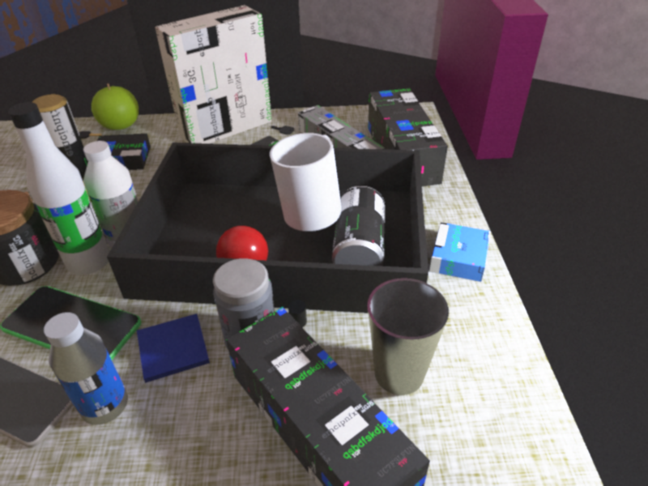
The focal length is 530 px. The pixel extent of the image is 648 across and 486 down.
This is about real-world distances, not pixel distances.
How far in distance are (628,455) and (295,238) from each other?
3.371 feet

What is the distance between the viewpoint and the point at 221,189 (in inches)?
33.70

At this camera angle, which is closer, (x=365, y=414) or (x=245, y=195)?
(x=365, y=414)

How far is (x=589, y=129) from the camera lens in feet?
7.701

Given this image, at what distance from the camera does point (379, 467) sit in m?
0.446

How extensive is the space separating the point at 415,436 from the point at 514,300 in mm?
235

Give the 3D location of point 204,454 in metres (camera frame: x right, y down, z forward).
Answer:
(-0.119, 0.210, 0.529)

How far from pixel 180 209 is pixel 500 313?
1.599 feet

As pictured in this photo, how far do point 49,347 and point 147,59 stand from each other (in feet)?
4.721

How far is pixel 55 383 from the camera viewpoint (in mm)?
584

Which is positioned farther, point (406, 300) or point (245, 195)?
point (245, 195)

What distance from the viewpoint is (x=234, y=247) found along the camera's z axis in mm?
664

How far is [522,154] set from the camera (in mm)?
2208

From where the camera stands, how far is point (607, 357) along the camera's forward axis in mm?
1452

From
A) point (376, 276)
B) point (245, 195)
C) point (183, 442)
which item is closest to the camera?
point (183, 442)

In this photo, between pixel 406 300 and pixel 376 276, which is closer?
pixel 406 300

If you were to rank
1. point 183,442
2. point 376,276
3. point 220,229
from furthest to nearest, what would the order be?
point 220,229 → point 376,276 → point 183,442

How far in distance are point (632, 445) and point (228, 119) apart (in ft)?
3.889

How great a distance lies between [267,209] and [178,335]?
260mm

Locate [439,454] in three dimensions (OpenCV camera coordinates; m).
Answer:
(0.114, 0.208, 0.524)

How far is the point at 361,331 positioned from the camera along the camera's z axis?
0.640 metres

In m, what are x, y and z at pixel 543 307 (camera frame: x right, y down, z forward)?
(0.654, 0.192, 1.589)

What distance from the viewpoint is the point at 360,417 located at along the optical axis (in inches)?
18.93
